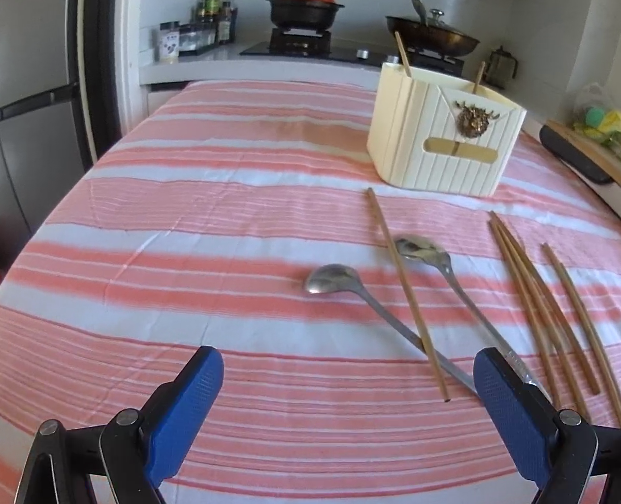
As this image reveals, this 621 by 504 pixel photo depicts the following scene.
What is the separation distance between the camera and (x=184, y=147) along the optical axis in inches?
14.76

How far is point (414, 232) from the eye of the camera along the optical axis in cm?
28.2

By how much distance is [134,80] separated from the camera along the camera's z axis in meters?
0.622

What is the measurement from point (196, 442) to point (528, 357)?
22.4cm

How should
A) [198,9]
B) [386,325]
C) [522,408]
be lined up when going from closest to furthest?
[522,408]
[386,325]
[198,9]

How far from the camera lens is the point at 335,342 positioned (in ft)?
0.623

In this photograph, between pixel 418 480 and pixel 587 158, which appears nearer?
pixel 418 480

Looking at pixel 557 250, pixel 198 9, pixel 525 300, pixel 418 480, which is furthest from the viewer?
pixel 198 9

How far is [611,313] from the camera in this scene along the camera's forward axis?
0.716 feet

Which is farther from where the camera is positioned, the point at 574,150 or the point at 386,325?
the point at 574,150

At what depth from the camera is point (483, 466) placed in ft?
0.417

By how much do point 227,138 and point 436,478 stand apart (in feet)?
1.383

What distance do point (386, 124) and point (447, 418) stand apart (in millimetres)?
306

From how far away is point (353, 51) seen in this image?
0.906 m

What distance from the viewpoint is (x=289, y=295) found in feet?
0.707

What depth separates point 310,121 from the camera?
469mm

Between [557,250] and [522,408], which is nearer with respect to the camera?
[522,408]

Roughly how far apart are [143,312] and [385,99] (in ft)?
1.084

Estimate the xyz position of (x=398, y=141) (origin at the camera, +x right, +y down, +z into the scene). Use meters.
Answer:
(0.091, -0.118, 0.315)

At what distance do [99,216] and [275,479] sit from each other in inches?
10.86

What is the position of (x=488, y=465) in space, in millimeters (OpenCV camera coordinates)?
(95, 120, 127)

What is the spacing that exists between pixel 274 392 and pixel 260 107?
487 millimetres

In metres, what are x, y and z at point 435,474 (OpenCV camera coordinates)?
(0.061, 0.116, 0.127)
